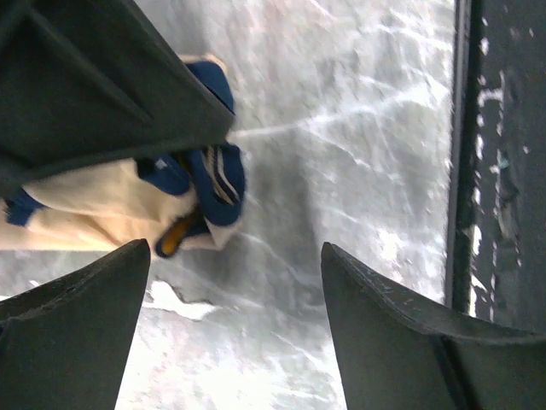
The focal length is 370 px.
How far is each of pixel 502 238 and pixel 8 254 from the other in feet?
0.754

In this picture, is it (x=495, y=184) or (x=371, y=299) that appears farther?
(x=495, y=184)

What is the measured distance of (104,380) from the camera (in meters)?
0.102

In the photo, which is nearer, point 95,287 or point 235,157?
point 95,287

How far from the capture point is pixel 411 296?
0.093 m

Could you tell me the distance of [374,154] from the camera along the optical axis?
16.7 cm

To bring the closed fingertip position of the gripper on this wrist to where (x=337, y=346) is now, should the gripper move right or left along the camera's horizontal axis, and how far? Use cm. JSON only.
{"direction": "right", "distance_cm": 3.7}

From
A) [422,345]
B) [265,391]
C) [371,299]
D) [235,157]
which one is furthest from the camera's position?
[265,391]

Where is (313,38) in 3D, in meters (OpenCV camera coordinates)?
(0.018, -0.074, 0.166)

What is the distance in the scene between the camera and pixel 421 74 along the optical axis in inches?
6.54

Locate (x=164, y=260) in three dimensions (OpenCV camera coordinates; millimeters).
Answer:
(-51, 26, 170)

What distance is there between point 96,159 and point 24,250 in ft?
0.320

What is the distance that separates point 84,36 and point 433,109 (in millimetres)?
141

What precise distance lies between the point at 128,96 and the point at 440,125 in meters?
0.130

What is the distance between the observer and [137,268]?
130 mm

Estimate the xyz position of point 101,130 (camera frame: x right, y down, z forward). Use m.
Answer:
(-0.053, -0.023, 0.111)

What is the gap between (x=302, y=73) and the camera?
167 millimetres

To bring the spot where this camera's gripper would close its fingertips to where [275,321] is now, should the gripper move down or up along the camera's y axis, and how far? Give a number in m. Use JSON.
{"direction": "down", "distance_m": 0.036}

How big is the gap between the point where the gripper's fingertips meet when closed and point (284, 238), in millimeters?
30

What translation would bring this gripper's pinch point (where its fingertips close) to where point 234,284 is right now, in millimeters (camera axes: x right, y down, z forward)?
(-2, 18, 22)

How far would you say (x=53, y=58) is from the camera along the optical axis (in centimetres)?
9.7

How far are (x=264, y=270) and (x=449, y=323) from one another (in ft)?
0.341

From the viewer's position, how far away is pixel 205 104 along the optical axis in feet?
0.448

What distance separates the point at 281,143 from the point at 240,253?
5.3 cm

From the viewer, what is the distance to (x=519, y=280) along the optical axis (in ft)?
0.547

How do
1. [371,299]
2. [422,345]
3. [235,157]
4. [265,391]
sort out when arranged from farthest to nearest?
[265,391] → [235,157] → [371,299] → [422,345]

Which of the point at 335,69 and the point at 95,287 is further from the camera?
the point at 335,69
